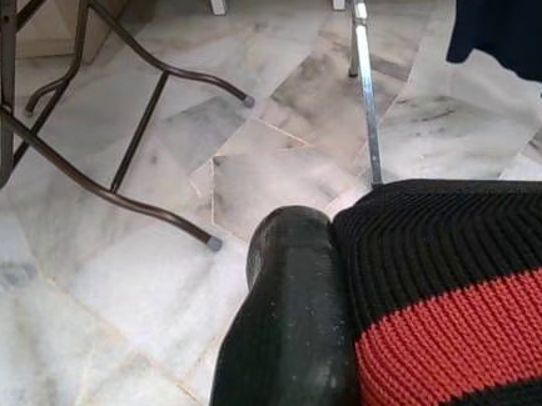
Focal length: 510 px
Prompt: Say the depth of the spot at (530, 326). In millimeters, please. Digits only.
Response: 58

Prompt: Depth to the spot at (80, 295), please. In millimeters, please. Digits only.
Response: 969

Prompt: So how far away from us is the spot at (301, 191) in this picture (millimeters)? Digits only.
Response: 1049

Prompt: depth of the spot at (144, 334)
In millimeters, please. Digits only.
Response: 903

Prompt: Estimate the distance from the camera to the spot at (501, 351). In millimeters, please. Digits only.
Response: 60

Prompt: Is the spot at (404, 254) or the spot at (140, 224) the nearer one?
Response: spot at (404, 254)

